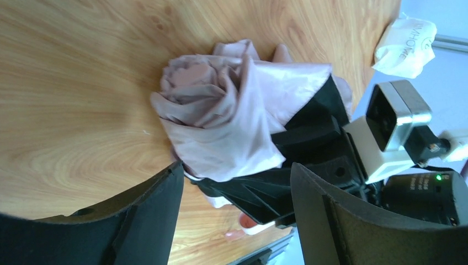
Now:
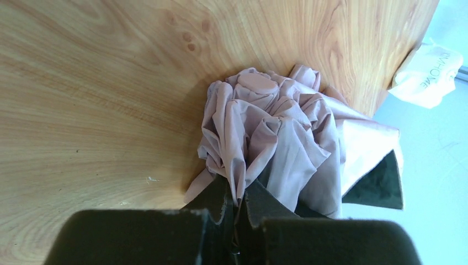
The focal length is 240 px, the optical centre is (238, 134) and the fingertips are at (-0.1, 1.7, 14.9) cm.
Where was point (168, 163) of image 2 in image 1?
[156, 120]
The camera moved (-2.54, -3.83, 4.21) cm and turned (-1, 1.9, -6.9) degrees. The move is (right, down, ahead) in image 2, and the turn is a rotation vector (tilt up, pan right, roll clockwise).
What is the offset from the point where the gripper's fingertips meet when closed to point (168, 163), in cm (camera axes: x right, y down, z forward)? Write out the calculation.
Match in image 1: (156, 120)
Lens distortion: small
With the camera's turn undone = (156, 120) rotated by (1, -1.9, 6.9) degrees = (149, 105)
Shift in y = 105 - 163 = -58 px
Pixels from centre = 105 - 134 = -29 px
Depth = (focal length * move down - pixels from centre * move ahead) / shift = (240 * (-3.83) - (-29) * 4.21) / (-58) = (-919.2 - (-122.09)) / (-58) = -797.11 / (-58) = 13.7 cm
Right of the camera = (x - centre x) * depth / focal length = (168 - 238) * 13.7 / 240 = -4.0 cm
Down from the camera = (y - centre y) * depth / focal length = (163 - 134) * 13.7 / 240 = 1.7 cm
From the fingertips = (right, down, depth) - fingertips = (-4.0, 1.7, 13.7) - (-0.1, 1.7, 14.9) = (-3.9, 0.0, -1.2) cm
If I closed now, would that point be between the fingertips? maybe
